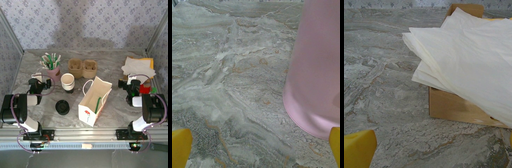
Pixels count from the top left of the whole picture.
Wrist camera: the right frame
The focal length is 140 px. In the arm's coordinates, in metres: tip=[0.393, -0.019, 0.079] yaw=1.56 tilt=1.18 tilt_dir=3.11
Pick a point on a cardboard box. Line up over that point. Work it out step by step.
Cardboard box: at (455, 106)
Going straight down, the gripper lands at: (441, 159)
Gap right in the picture ~ 0.015 m
Gap up in the picture ~ 0.041 m
Picture right, in the arm's axes = (cos(yaw), sin(yaw)) = (cos(1.56), sin(1.56)) = (0.011, 1.000)
Picture up, in the arm's axes = (-sin(yaw), cos(yaw)) = (-1.000, 0.011)
Move = gap right * picture right + gap up * picture up = 0.015 * (0.011, 1.000) + 0.041 * (-1.000, 0.011) = (-0.041, 0.015) m
Target = tip + move = (0.393, -0.019) + (-0.041, 0.015) = (0.352, -0.004) m
Length of the move = sqrt((-0.041)**2 + 0.015**2) = 0.044 m
Lined up already (within 0.02 m)? 0.044 >= 0.02, so no
